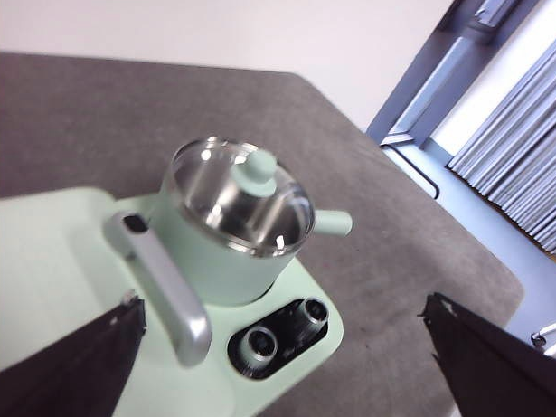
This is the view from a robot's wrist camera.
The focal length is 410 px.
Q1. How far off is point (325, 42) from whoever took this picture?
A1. about 113.9 cm

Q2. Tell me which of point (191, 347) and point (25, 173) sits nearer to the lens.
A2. point (191, 347)

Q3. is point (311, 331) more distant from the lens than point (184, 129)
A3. no

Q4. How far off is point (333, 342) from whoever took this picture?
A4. about 44.4 cm

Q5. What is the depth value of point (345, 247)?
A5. about 67.2 cm

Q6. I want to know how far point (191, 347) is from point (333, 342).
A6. about 19.0 cm

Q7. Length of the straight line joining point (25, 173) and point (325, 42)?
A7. about 88.2 cm

